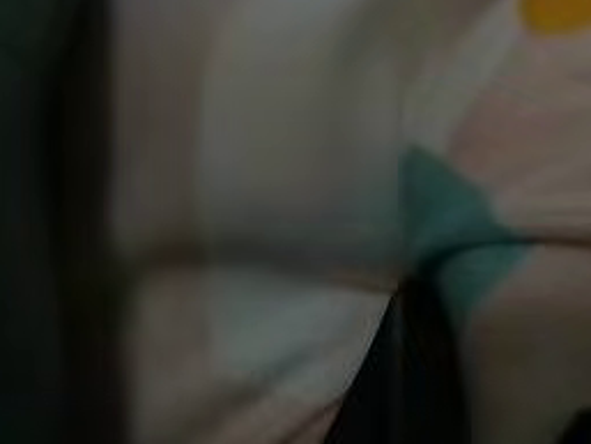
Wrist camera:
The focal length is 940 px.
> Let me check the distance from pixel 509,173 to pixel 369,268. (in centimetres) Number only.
1.8
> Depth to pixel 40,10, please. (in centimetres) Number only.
8.9
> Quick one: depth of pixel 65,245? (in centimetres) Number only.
10.2
